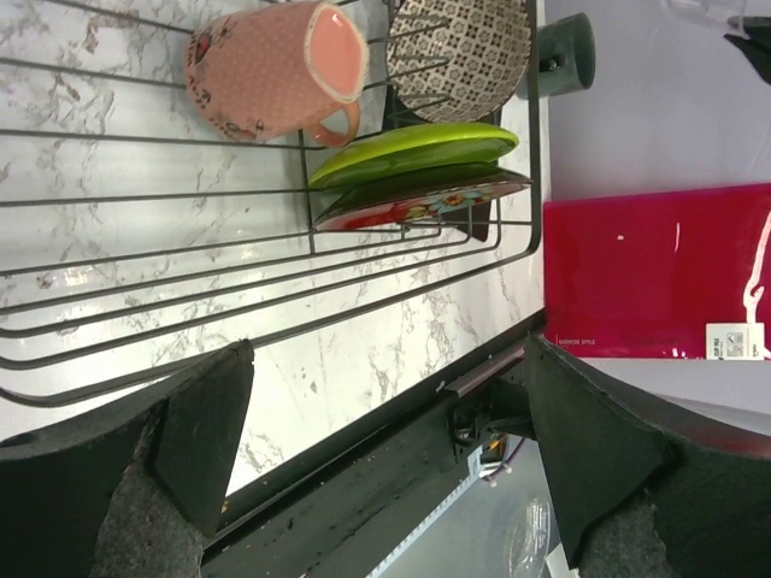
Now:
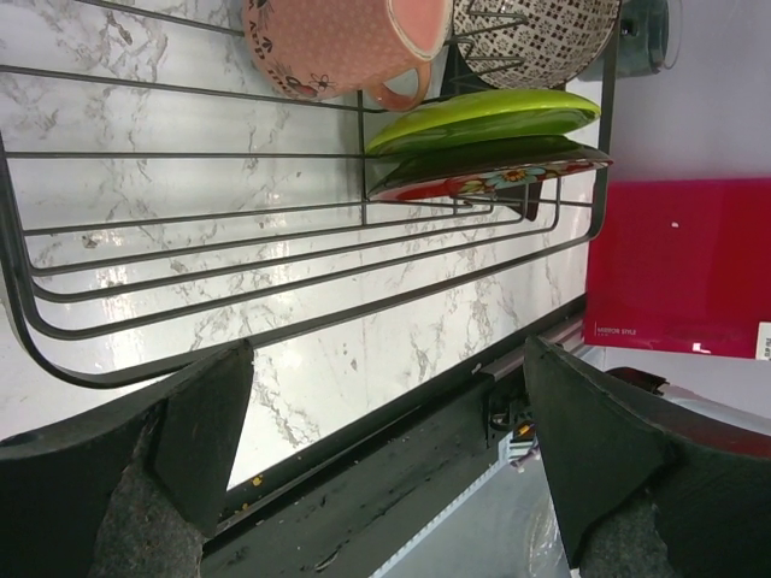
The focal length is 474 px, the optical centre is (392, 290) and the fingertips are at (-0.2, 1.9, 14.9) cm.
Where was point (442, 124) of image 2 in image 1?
[374, 157]
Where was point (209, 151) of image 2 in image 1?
[158, 193]
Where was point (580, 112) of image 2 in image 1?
[499, 141]
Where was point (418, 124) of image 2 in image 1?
[353, 158]
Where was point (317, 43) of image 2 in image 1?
[250, 93]
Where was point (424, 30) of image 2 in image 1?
[344, 77]
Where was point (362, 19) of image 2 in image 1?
[286, 71]
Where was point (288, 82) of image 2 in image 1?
[228, 127]
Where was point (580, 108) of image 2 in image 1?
[498, 137]
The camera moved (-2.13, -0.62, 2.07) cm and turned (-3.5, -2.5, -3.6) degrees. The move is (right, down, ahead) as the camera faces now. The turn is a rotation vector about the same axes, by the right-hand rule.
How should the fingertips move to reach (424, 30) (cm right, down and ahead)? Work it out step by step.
Match in image 1: (344, 77)
Lens distortion: small
With the camera's turn undone = (344, 77) rotated by (3.5, 2.5, 3.6) degrees = (378, 40)
Parallax in x = 378 - 424 = -46 px
Pixels from centre = 378 - 392 = -14 px
Depth = (focal length × move right - pixels from centre × move ahead) / parallax = (474 × (-2.13) - (-14) × 2.07) / (-46) = (-1009.62 - (-28.98)) / (-46) = -980.64 / (-46) = 21.3 cm
Right of the camera = (x - centre x) × depth / focal length = (424 - 392) × 21.3 / 474 = 1.4 cm
Down from the camera = (y - centre y) × depth / focal length = (30 - 290) × 21.3 / 474 = -11.7 cm
From the fingertips = (right, down, depth) - fingertips = (1.4, -11.7, 21.3) - (-0.2, 1.9, 14.9) = (1.6, -13.6, 6.4) cm
Between the fingers? no
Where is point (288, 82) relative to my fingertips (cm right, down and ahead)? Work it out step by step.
Match in image 1: (228, 127)
Lens distortion: small
With the camera's turn undone = (228, 127) rotated by (3.5, 2.5, 3.6) degrees = (259, 87)
Parallax in x = 259 - 288 = -29 px
Pixels from centre = 259 - 392 = -133 px
Depth = (focal length × move right - pixels from centre × move ahead) / parallax = (474 × (-2.13) - (-133) × 2.07) / (-29) = (-1009.62 - (-275.31)) / (-29) = -734.31 / (-29) = 25.3 cm
Right of the camera = (x - centre x) × depth / focal length = (288 - 392) × 25.3 / 474 = -5.6 cm
Down from the camera = (y - centre y) × depth / focal length = (82 - 290) × 25.3 / 474 = -11.1 cm
From the fingertips = (right, down, depth) - fingertips = (-5.6, -11.1, 25.3) - (-0.2, 1.9, 14.9) = (-5.4, -13.0, 10.4) cm
Between the fingers? no
